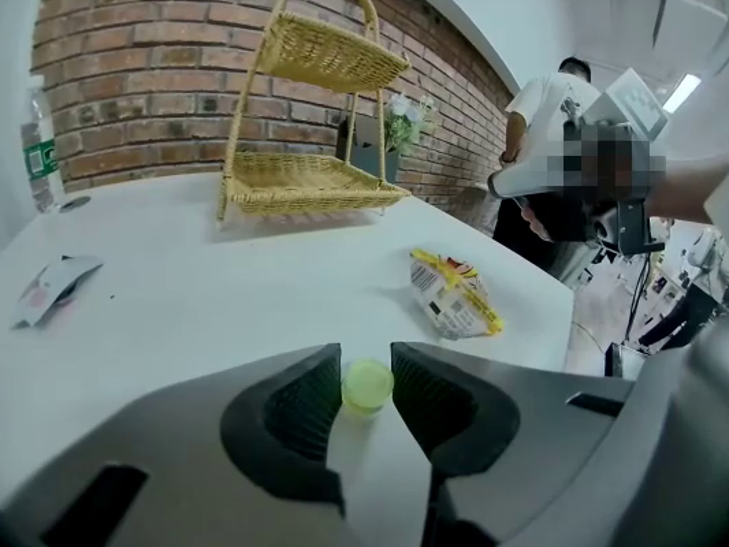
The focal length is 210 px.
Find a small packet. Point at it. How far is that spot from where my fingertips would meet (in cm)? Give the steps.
Where the fingertips would meet: at (378, 340), depth: about 11.0 cm
Small packet: at (449, 289), depth: about 14.5 cm
Ahead = object depth - fingertip depth = 14.5 - 11.0 = 3.5 cm
Right of the fingertips: about 5.5 cm
Down from the fingertips: about -2.1 cm
Distance = sqrt(ahead^2 + right^2 + down^2) = sqrt(3.5^2 + 5.5^2 + (-2.1)^2) = 6.8 cm
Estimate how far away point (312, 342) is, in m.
0.128
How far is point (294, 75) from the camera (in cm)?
21.3
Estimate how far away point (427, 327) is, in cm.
15.7
